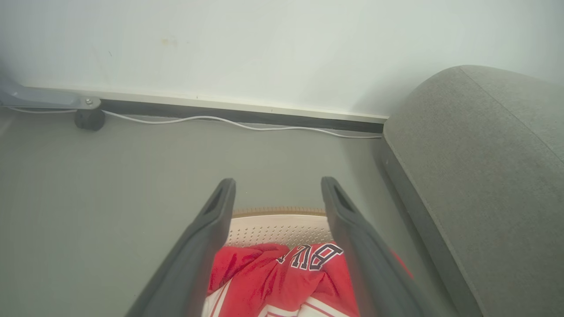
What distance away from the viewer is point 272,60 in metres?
0.538

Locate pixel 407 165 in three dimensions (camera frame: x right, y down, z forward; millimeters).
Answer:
(305, -4, 525)

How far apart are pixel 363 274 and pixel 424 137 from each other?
20.60 inches

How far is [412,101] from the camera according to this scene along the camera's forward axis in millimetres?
522

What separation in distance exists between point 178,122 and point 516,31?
967 millimetres

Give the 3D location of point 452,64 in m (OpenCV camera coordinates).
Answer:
(0.491, -0.300, 0.605)

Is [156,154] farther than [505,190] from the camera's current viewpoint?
Yes

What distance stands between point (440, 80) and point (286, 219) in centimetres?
45.9

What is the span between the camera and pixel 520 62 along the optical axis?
616 millimetres

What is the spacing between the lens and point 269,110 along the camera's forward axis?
653 millimetres

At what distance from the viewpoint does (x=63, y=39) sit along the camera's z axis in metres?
0.421

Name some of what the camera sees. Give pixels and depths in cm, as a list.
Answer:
- basket [277,226]: 37.5 cm
- clothing [286,273]: 34.5 cm

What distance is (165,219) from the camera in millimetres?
447

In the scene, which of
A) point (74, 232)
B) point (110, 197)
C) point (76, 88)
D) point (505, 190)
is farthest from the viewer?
point (76, 88)

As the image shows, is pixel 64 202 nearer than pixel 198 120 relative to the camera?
Yes

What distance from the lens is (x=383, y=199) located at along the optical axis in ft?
2.023

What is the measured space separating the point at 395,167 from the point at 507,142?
25.2 centimetres

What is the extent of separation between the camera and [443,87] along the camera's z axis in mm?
454
